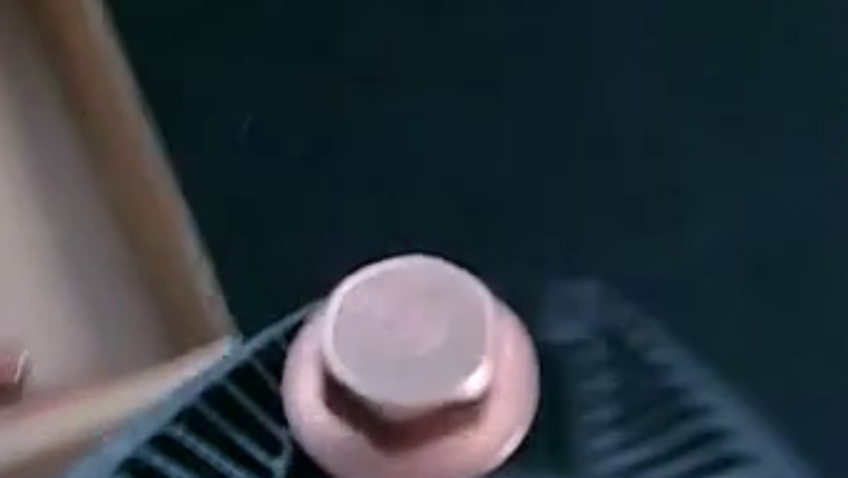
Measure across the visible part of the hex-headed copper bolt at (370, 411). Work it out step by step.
Actual size ~ 2.1 cm
Edge pixels: (287, 374), (494, 468)
Apparent size = sqrt((494 - 287)**2 + (468 - 374)**2) = 227 px
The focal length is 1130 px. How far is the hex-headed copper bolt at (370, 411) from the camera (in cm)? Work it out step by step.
Distance from the camera = focal length * actual size / apparent size = 1130 * 2.1 / 227 = 10.5 cm
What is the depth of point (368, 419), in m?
0.099
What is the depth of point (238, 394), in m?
0.109
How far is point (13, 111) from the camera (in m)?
0.331
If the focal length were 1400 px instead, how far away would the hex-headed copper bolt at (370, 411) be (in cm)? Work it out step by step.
Distance from the camera = focal length * actual size / apparent size = 1400 * 2.1 / 227 = 13.0 cm
